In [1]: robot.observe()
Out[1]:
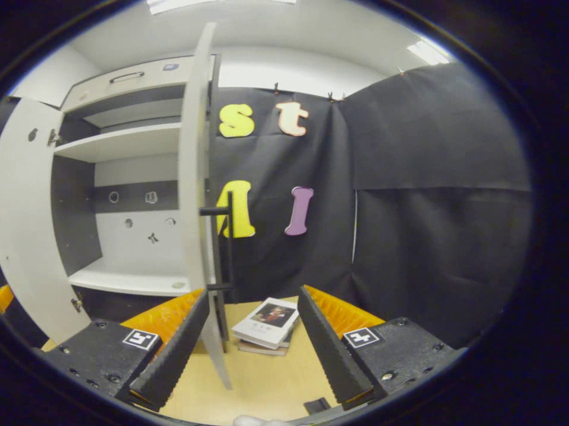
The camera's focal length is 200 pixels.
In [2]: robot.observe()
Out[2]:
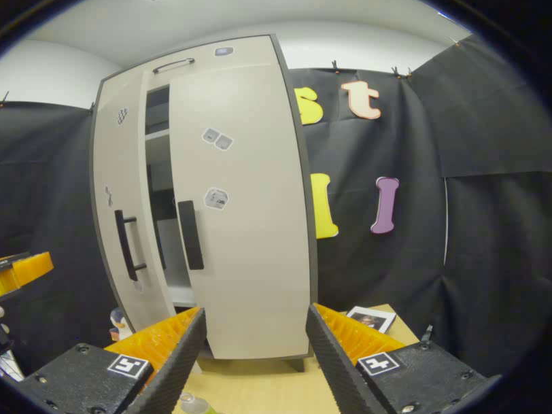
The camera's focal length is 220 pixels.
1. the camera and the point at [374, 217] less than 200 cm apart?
yes
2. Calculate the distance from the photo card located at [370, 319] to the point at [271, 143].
69.1 cm
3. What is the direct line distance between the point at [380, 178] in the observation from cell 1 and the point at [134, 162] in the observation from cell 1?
108.8 cm
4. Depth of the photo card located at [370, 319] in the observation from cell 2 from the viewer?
60.8 cm
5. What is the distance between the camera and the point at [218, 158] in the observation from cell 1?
88.1 cm
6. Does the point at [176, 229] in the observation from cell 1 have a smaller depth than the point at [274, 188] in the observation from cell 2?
no
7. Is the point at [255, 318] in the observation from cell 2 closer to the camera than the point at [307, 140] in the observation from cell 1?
yes
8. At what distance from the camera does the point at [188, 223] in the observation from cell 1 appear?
13.9 cm
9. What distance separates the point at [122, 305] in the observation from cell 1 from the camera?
45.4 cm
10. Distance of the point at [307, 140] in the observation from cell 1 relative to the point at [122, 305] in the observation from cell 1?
125.8 cm
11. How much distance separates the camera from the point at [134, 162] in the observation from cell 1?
49.2 cm
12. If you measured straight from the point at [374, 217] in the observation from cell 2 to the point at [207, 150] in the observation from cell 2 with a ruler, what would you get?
81.0 cm
